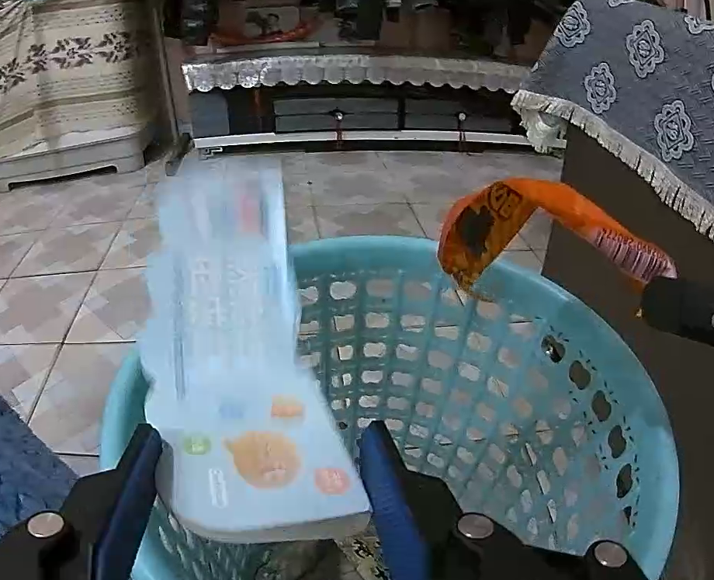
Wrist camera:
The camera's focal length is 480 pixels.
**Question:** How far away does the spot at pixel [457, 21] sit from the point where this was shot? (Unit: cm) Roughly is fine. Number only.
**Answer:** 186

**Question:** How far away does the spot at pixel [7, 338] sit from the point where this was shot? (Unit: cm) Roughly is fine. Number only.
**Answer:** 90

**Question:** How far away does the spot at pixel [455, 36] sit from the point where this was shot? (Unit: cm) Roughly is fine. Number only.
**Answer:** 193

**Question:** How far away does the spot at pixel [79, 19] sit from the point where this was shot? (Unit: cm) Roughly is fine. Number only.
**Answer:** 133

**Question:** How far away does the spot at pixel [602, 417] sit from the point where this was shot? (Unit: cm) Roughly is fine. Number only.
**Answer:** 22

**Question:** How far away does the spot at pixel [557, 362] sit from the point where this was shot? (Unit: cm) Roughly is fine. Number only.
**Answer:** 25

